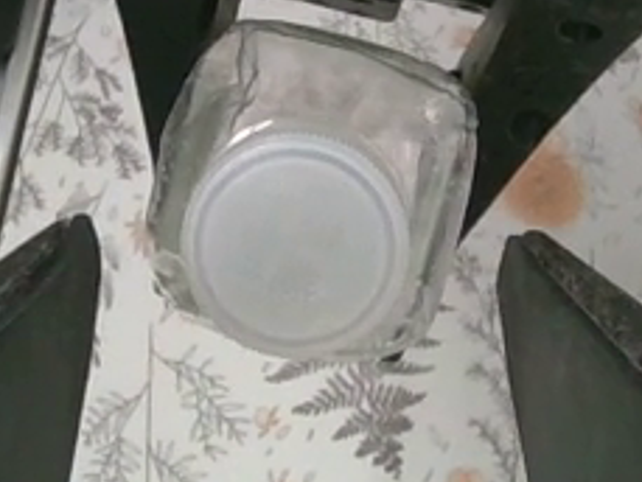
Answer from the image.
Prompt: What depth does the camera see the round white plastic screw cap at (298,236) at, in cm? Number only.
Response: 15.3

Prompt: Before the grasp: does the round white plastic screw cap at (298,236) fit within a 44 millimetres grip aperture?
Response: Yep

